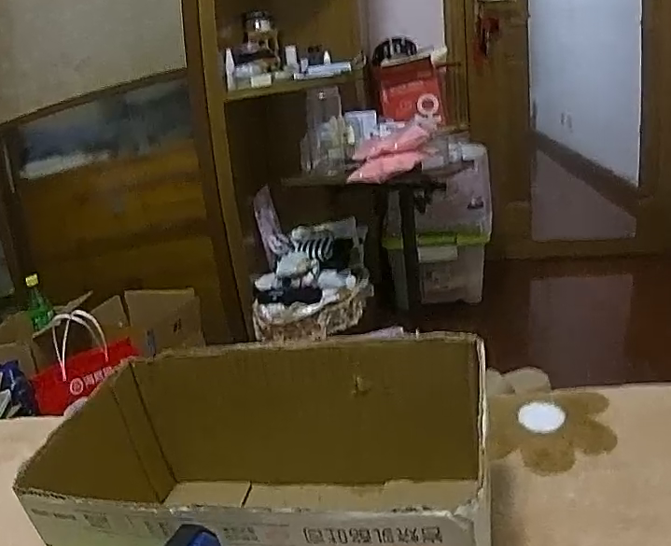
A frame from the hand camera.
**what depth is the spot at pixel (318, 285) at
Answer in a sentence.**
From the viewpoint of this photo, the spot at pixel (318, 285) is 1342 millimeters away.

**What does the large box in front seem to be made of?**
Brown cardboard

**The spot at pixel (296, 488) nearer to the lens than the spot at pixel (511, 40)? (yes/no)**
Yes.

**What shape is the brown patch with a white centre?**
A flower with rounded petals

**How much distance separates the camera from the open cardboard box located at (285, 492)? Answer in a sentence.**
The open cardboard box located at (285, 492) has a depth from the camera of 377 millimeters.

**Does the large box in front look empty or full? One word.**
Empty

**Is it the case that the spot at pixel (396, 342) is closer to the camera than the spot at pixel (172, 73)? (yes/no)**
Yes.

